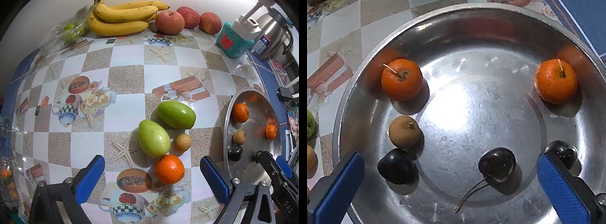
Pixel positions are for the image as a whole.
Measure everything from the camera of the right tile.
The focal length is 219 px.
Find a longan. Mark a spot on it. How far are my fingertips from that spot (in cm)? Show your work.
Where the fingertips would meet: at (451, 152), depth: about 12.9 cm
Longan: at (404, 132), depth: about 16.7 cm
Ahead = object depth - fingertip depth = 16.7 - 12.9 = 3.8 cm
Right of the fingertips: about -3.6 cm
Down from the fingertips: about -0.5 cm
Straight-line distance = sqrt(ahead^2 + right^2 + down^2) = sqrt(3.8^2 + (-3.6)^2 + (-0.5)^2) = 5.3 cm
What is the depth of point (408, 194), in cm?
16.7
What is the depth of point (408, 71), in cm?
18.0
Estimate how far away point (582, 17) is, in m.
0.21
